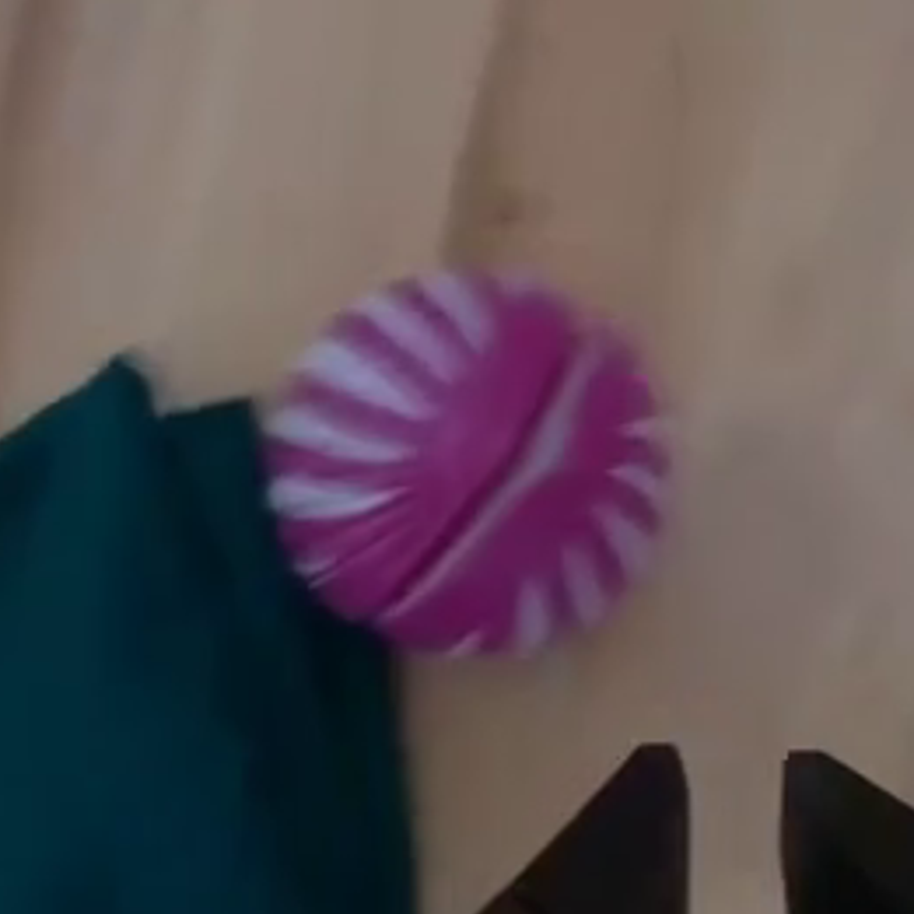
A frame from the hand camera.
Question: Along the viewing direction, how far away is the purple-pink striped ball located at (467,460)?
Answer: ~5.8 inches

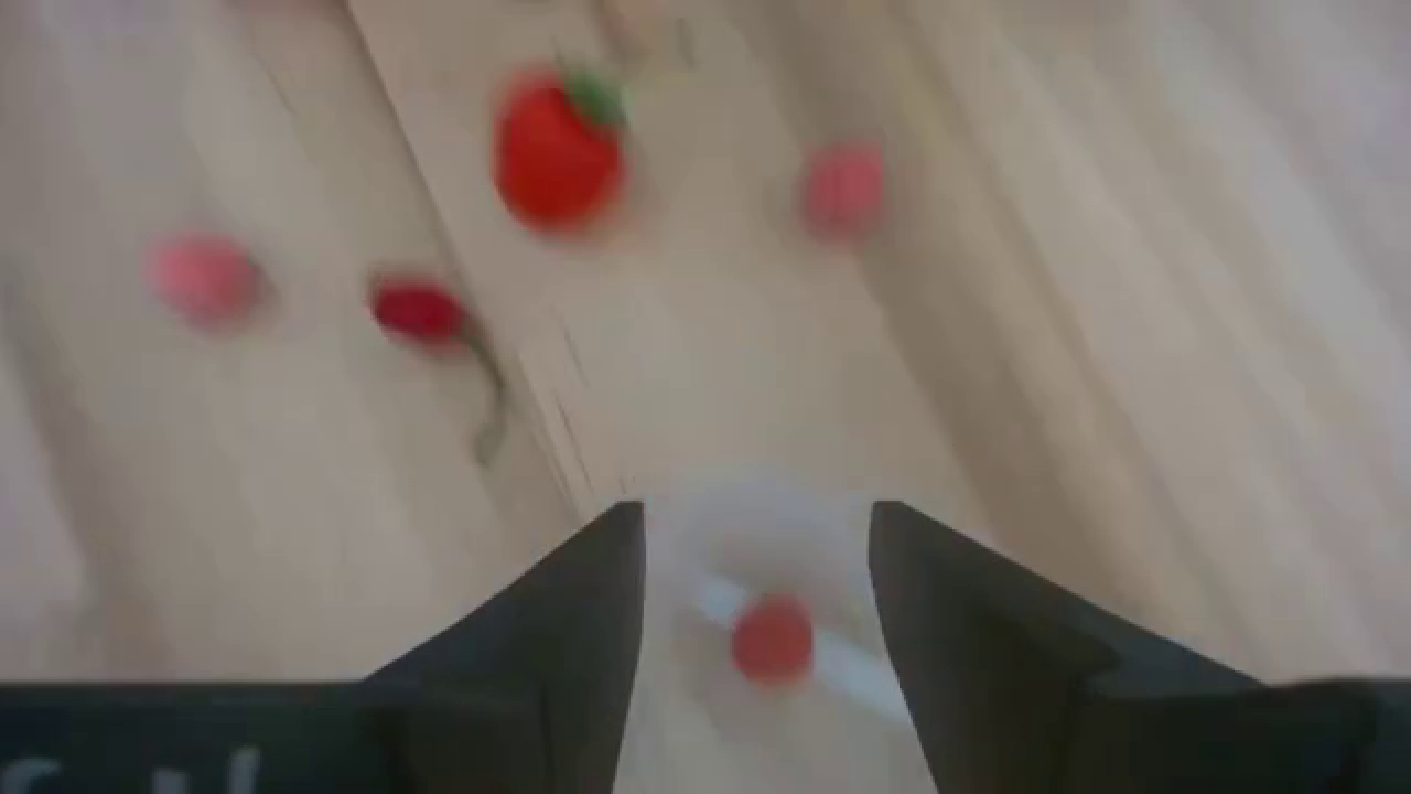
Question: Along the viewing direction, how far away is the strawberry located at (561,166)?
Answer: ~8.0 inches

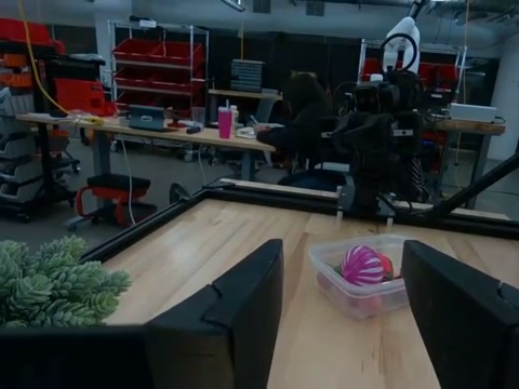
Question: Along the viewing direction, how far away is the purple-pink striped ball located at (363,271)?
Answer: ~15.9 inches

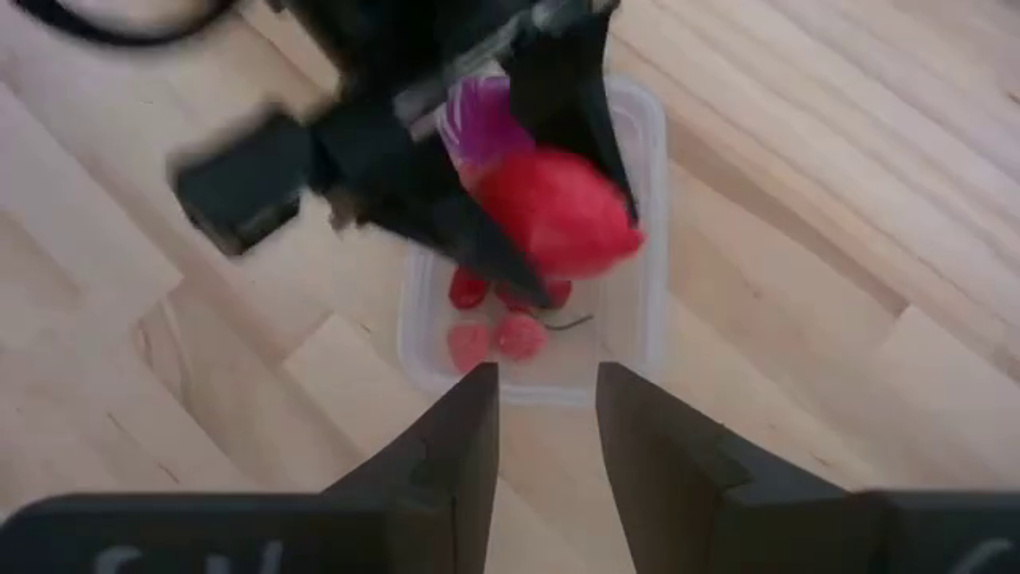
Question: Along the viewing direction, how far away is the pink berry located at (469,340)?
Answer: ~11.2 inches

